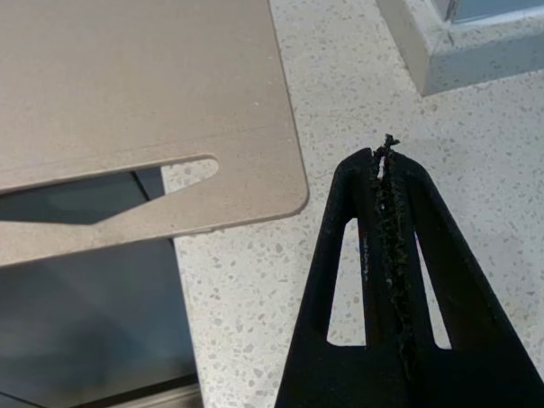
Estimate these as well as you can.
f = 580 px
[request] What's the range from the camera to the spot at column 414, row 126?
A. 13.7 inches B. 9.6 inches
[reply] A. 13.7 inches
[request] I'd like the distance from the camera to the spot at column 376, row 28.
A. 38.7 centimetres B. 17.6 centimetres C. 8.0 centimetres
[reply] A. 38.7 centimetres
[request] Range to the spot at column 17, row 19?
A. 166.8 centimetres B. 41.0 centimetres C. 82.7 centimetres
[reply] B. 41.0 centimetres
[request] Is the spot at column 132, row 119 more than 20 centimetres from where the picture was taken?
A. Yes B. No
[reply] A. Yes
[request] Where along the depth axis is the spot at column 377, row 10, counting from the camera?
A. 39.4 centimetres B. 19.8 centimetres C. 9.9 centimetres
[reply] A. 39.4 centimetres
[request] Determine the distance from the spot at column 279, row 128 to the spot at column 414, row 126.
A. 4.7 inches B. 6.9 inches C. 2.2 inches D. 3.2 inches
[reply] D. 3.2 inches
